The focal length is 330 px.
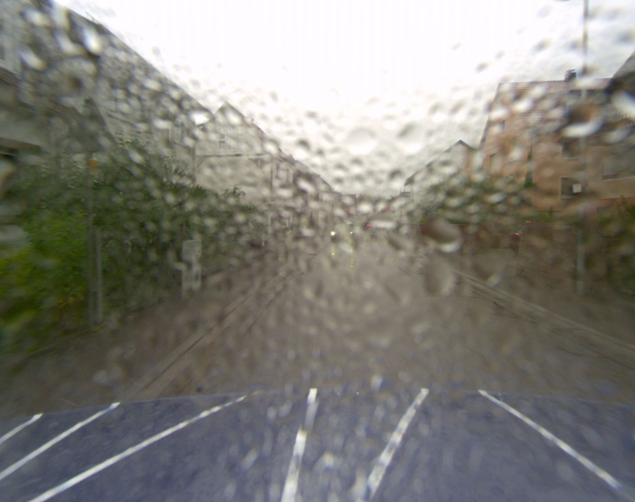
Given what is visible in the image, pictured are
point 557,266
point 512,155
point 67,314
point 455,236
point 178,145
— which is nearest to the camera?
point 67,314

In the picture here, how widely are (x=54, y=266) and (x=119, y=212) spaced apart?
5.77 feet

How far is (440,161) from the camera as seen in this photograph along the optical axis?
136ft

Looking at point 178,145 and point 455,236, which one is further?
point 455,236

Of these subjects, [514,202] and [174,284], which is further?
[514,202]

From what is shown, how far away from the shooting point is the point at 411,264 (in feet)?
42.6

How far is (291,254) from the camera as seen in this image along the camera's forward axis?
658 inches

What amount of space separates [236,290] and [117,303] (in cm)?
286

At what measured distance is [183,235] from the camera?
6889mm

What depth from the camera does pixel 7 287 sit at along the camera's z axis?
3810 mm

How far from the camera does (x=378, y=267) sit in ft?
39.0

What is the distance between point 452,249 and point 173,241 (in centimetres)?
1268

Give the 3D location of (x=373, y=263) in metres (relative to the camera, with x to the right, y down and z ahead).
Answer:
(2.14, 0.44, 12.81)

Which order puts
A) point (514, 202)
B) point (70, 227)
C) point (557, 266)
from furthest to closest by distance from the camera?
point (514, 202) → point (557, 266) → point (70, 227)

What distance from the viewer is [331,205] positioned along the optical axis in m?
52.5

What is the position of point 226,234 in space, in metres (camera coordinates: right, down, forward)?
(-3.26, -0.63, 11.69)

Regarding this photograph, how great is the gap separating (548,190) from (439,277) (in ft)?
62.5

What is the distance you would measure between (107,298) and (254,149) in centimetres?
2052

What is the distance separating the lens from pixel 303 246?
71.3 ft

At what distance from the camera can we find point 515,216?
17.4 metres

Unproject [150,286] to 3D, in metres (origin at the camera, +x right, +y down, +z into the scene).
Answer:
(-3.52, 0.73, 6.98)

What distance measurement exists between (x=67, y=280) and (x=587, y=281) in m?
9.23
